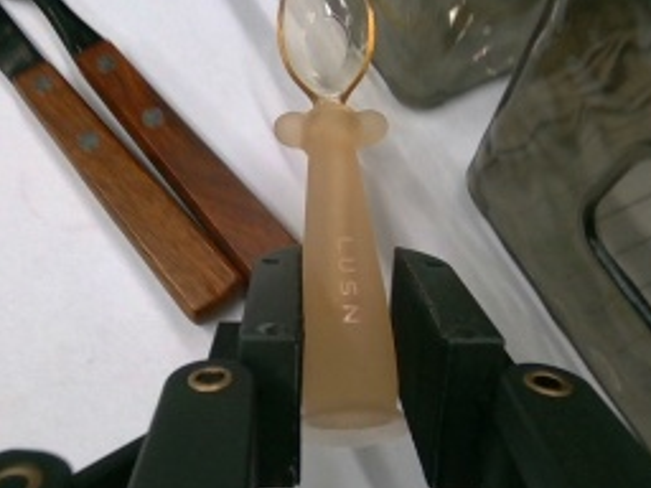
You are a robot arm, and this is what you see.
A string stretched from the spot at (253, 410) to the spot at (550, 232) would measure 9.2 centimeters.
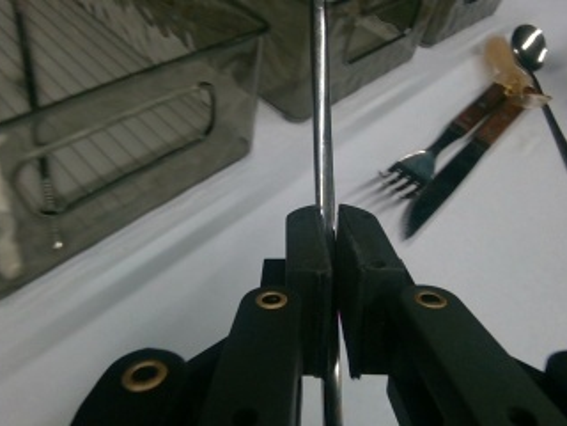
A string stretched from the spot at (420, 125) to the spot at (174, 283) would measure 20.1 centimeters.
